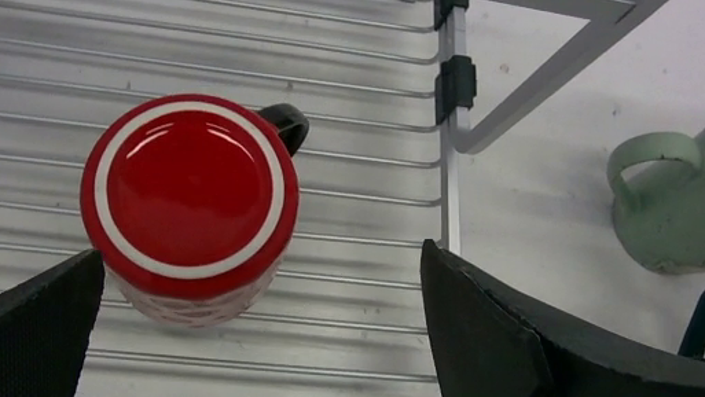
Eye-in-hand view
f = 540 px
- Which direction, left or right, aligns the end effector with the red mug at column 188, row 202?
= left
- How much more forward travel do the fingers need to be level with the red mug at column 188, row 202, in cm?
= 4.9
